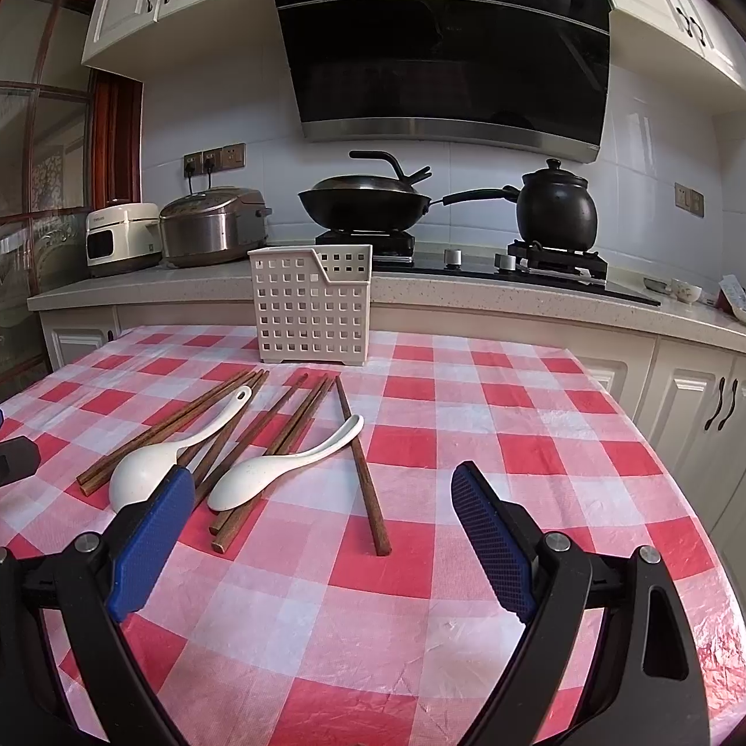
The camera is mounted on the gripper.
The segment joining the red-and-white checked cloth at pixel (x=294, y=637) and the white basket at pixel (x=310, y=290) has a length of 365 mm.
The white basket is roughly 144 mm across.
